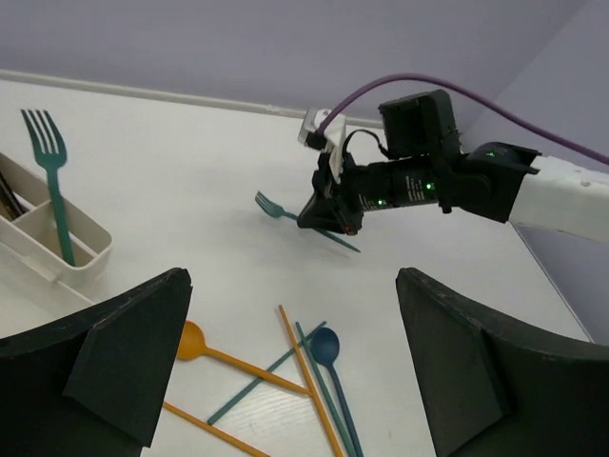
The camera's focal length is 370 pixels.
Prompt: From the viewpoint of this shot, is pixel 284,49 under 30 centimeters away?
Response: Nope.

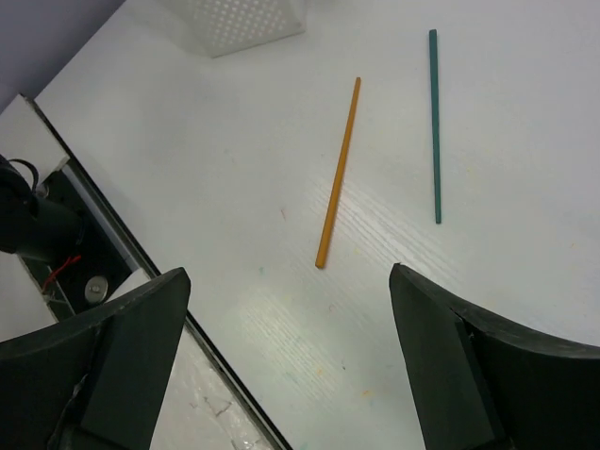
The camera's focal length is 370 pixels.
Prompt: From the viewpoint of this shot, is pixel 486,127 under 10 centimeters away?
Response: Nope.

